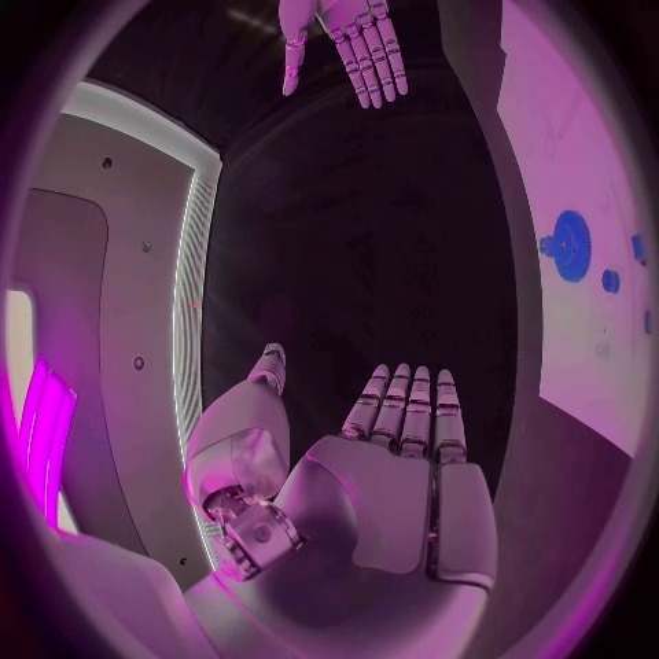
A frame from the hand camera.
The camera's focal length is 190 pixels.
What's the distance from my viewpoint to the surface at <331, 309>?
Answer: About 73.2cm
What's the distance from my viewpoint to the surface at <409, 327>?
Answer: About 59.2cm
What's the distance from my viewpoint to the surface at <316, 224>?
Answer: About 77.5cm
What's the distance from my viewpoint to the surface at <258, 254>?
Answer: About 95.3cm
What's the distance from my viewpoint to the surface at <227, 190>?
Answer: About 119.4cm
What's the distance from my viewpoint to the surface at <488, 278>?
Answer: About 46.4cm
